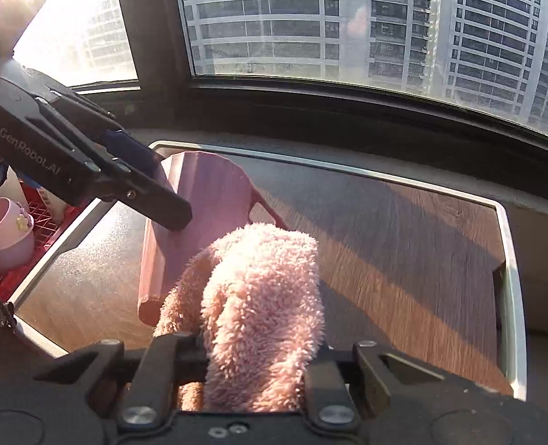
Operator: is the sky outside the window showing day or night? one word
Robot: day
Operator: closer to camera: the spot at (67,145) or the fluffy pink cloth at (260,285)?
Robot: I'd say the fluffy pink cloth at (260,285).
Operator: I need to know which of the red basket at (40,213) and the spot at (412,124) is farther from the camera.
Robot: It's the red basket at (40,213).
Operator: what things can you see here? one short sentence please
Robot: there's a pink cup, a fluffy pink cloth, a red basket, black robot grippers and a wood-look table by a window.
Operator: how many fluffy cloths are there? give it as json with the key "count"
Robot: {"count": 1}
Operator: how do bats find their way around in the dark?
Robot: many bats make high-pitched sounds and listen for the echoes.
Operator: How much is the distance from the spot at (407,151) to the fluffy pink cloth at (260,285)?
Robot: 332 millimeters or so.
